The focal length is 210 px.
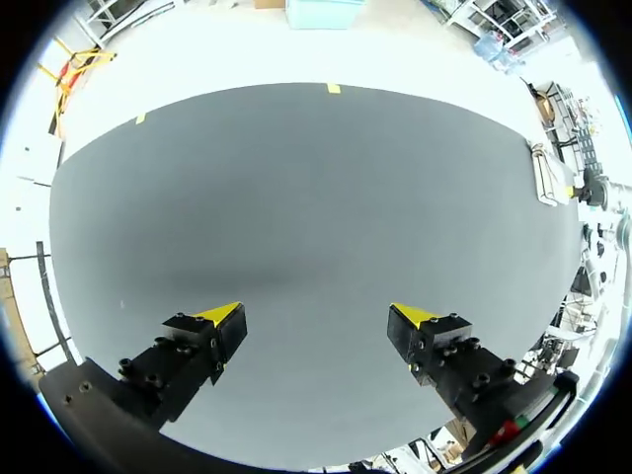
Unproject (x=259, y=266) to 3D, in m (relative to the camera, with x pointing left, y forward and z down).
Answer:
(0.059, 0.212, 0.033)

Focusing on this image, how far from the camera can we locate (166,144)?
19.1cm

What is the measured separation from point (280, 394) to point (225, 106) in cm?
37.3

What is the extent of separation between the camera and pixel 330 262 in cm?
22.2

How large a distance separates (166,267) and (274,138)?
0.192 m

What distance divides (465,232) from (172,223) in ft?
1.269

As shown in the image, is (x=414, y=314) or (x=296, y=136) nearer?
(x=414, y=314)

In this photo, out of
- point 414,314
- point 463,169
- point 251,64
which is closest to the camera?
point 414,314

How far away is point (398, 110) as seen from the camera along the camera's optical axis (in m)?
0.233

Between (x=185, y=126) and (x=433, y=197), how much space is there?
0.328m

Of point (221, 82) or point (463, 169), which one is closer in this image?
point (221, 82)

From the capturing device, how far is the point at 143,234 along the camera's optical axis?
0.190 m

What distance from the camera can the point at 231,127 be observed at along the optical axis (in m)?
0.204

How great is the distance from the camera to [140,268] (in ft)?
0.621

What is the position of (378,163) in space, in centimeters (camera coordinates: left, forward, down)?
(-7.4, 22.9, -8.4)

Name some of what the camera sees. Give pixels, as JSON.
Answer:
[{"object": "bag", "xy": [543, 175]}]

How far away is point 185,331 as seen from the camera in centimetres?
6.1

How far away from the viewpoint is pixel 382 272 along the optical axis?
0.757ft
